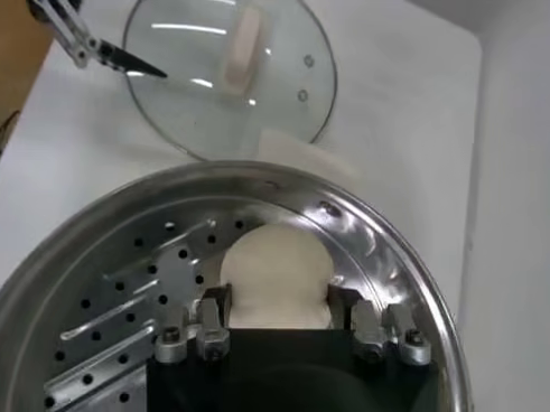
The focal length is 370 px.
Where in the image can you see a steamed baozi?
(276, 274)

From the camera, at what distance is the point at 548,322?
0.399 m

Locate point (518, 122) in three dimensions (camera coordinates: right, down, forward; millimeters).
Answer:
(336, -115, 523)

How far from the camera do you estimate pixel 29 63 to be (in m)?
1.185

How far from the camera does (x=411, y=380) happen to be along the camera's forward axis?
0.452 feet

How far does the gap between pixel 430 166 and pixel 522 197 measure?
12.1cm

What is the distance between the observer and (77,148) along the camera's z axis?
425mm

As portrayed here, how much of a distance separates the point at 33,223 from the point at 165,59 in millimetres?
255

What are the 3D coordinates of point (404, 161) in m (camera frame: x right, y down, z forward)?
(0.184, -0.063, 0.535)

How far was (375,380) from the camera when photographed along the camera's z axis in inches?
5.34

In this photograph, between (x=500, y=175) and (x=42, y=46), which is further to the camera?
(x=42, y=46)

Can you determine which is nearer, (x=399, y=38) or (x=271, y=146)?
(x=271, y=146)

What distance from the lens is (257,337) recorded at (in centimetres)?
15.9

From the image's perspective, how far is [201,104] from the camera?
1.566 ft

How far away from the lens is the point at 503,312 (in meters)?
0.453

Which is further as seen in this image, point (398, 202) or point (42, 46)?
point (42, 46)

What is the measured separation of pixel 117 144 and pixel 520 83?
558mm

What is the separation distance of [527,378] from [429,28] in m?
0.520
